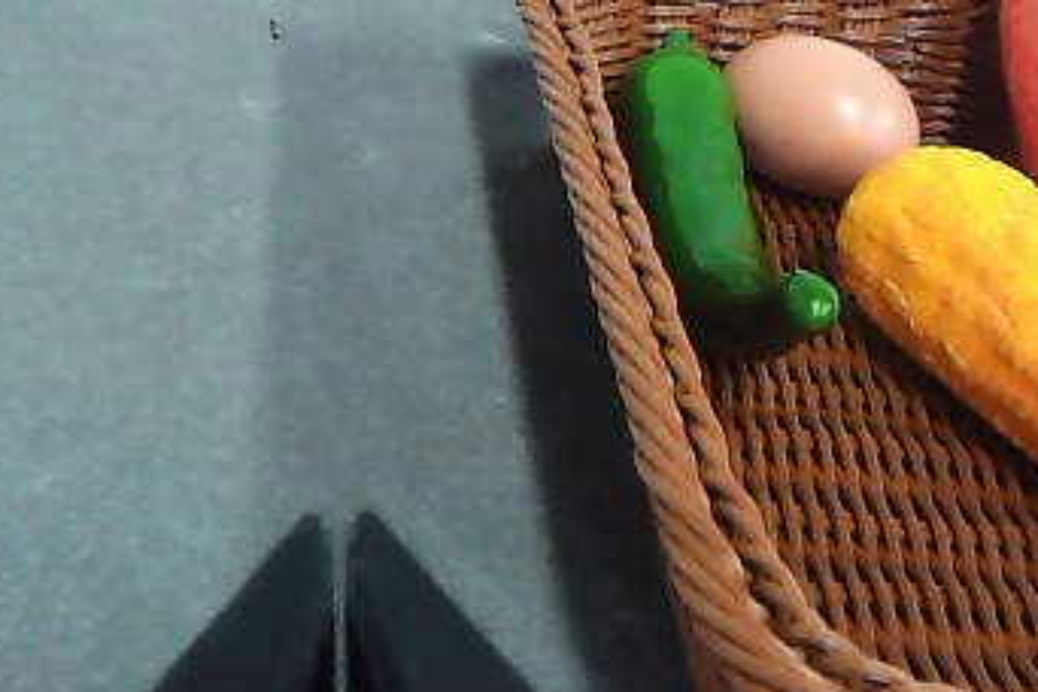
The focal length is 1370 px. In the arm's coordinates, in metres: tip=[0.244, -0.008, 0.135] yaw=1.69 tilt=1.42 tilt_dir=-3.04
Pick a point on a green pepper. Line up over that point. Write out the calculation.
Green pepper: pixel (690, 183)
Where the gripper would land: below the picture
Gap right in the picture ≈ 0.098 m
Gap up in the picture ≈ 0.224 m
Picture right, in the arm's axes = (cos(yaw), sin(yaw)) = (cos(1.69), sin(1.69)) = (-0.119, 0.993)
Picture up, in the arm's axes = (-sin(yaw), cos(yaw)) = (-0.993, -0.119)
Move = gap right × picture right + gap up × picture up = 0.098 × (-0.119, 0.993) + 0.224 × (-0.993, -0.119) = (-0.234, 0.071) m
Target = tip + move = (0.244, -0.008) + (-0.234, 0.071) = (0.010, 0.063) m
Distance to move = √((-0.234)² + 0.071²) = 0.245 m
Lined up before the move (within 0.02 m)? 0.245 ≥ 0.02, so no
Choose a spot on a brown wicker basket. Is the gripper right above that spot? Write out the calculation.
Brown wicker basket: pixel (775, 678)
Where the gripper would land: below the picture
Gap right in the picture ≈ 0.067 m
Gap up in the picture ≈ 0.043 m
Picture right, in the arm's axes = (cos(yaw), sin(yaw)) = (cos(1.69), sin(1.69)) = (-0.119, 0.993)
Picture up, in the arm's axes = (-sin(yaw), cos(yaw)) = (-0.993, -0.119)
Move = gap right × picture right + gap up × picture up = 0.067 × (-0.119, 0.993) + 0.043 × (-0.993, -0.119) = (-0.051, 0.061) m
Target = tip + move = (0.244, -0.008) + (-0.051, 0.061) = (0.193, 0.053) m
Distance to move = √((-0.051)² + 0.061²) = 0.080 m
Lined up (within 0.02 m)? 0.080 ≥ 0.02, so no
